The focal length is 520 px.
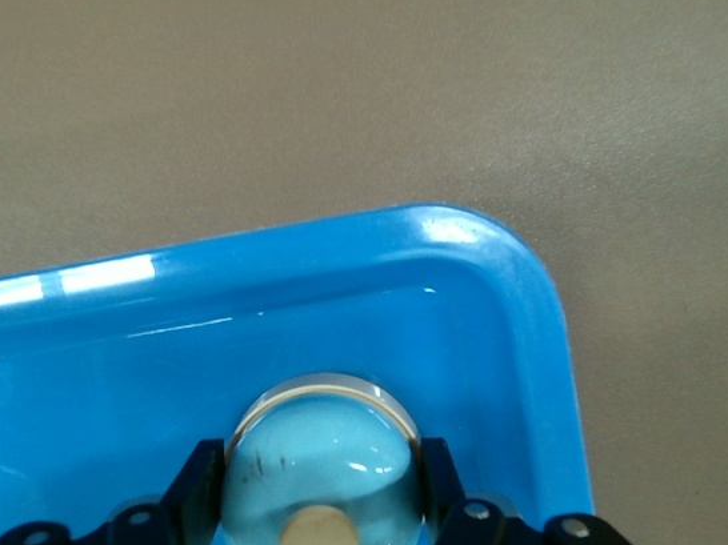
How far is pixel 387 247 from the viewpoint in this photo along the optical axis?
13.1cm

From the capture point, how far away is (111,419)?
0.545 feet

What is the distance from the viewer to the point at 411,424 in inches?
6.05

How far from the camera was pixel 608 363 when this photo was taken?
6.43 inches

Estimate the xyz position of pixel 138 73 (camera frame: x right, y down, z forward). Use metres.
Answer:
(-0.072, -0.063, 0.162)

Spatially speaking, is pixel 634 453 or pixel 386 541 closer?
pixel 386 541

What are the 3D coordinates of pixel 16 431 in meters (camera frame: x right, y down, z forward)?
(-0.115, 0.053, 0.167)

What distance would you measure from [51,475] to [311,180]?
130 mm

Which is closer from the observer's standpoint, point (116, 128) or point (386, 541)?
point (386, 541)

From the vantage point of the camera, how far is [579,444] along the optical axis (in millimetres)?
131

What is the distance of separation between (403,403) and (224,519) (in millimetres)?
61

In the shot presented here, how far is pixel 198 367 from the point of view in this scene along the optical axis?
0.165 meters

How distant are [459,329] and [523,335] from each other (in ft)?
0.106

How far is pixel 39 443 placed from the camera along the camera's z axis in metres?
0.167

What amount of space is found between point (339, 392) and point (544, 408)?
55 millimetres

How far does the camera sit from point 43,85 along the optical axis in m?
0.163

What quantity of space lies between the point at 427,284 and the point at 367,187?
36 mm

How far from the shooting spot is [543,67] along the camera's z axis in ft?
0.521

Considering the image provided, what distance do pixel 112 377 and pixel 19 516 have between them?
0.190 feet

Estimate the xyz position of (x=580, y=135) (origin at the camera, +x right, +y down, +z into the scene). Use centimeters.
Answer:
(6.7, -4.2, 16.0)
